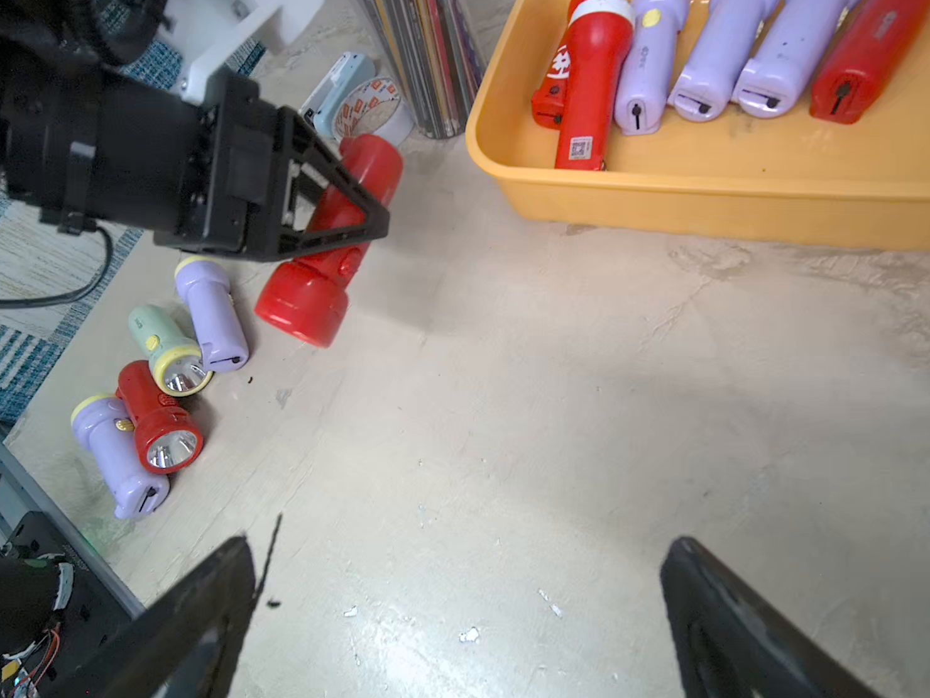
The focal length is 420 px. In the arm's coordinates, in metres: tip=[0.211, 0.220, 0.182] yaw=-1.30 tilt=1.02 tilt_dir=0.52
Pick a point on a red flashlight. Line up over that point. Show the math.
Red flashlight: pixel (313, 281)
Where the gripper would land: (574, 577)
Error right in the image ≈ -0.109 m
Error up in the image ≈ 0.131 m
Image right, in the arm's axes = (cos(yaw), sin(yaw)) = (cos(-1.30), sin(-1.30)) = (0.267, -0.964)
Image up, in the arm's axes = (-sin(yaw), cos(yaw)) = (0.964, 0.267)
Move = error right × image right + error up × image up = -0.109 × (0.267, -0.964) + 0.131 × (0.964, 0.267) = (0.097, 0.140) m
New position = tip + move = (0.211, 0.220) + (0.097, 0.140) = (0.308, 0.360) m
Distance to move = √(0.097² + 0.140²) = 0.170 m
Lined up already (within 0.02 m)? 0.170 ≥ 0.02, so no
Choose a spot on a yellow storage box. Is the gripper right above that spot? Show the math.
Yellow storage box: pixel (779, 207)
Where the gripper would land: (574, 577)
Error right in the image ≈ 0.134 m
Error up in the image ≈ 0.163 m
Image right, in the arm's axes = (cos(yaw), sin(yaw)) = (cos(-1.30), sin(-1.30)) = (0.267, -0.964)
Image up, in the arm's axes = (-sin(yaw), cos(yaw)) = (0.964, 0.267)
Move = error right × image right + error up × image up = 0.134 × (0.267, -0.964) + 0.163 × (0.964, 0.267) = (0.193, -0.086) m
New position = tip + move = (0.211, 0.220) + (0.193, -0.086) = (0.404, 0.134) m
Distance to move = √(0.193² + (-0.086)²) = 0.211 m
Lined up (within 0.02 m)? 0.211 ≥ 0.02, so no
